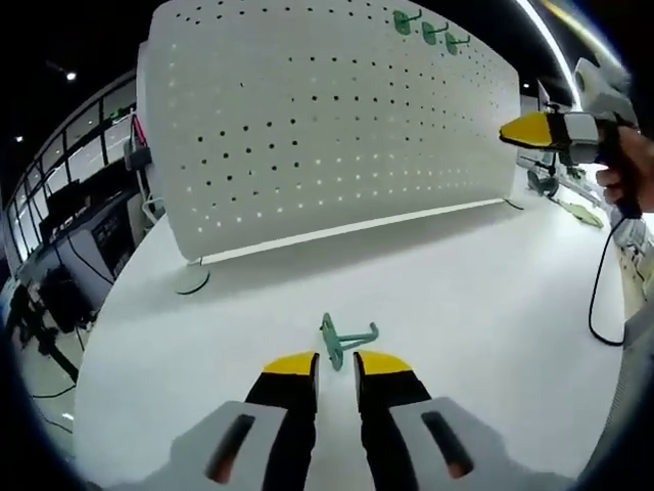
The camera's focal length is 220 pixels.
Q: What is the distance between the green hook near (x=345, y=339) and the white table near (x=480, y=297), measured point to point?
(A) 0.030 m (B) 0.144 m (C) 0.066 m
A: (B)
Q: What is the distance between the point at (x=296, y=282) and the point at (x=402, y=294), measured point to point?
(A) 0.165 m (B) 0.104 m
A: (B)
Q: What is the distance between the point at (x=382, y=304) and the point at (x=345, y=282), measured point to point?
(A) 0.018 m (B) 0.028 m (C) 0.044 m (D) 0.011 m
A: (C)
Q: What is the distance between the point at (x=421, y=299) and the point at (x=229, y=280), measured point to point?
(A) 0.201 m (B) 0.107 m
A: (A)
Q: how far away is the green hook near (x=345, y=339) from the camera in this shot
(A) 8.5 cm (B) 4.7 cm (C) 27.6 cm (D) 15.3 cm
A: (D)
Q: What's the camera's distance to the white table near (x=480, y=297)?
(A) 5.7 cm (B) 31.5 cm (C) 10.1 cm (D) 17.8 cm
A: (D)
